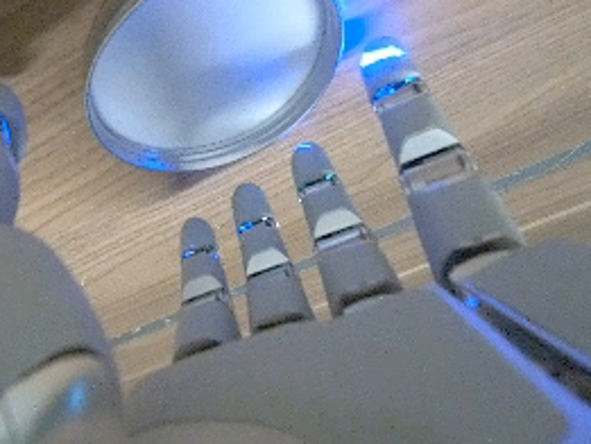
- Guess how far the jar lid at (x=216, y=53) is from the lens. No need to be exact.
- 0.16 meters
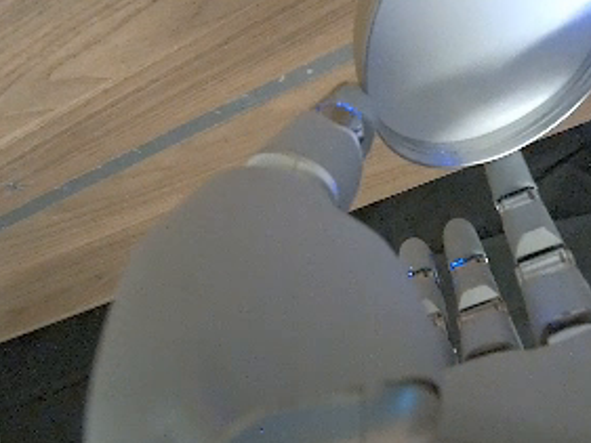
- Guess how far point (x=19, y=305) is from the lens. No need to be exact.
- 0.78 meters
